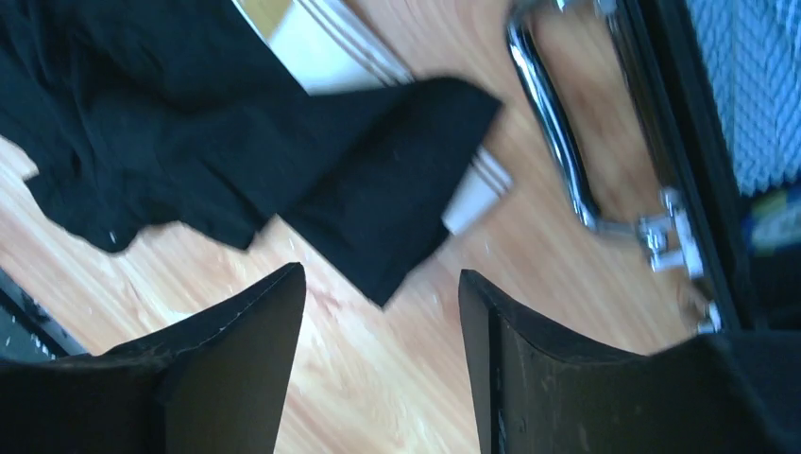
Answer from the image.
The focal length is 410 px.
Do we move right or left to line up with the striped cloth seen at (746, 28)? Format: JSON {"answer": "right"}
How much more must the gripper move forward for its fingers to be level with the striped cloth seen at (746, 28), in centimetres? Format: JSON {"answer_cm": 4.1}
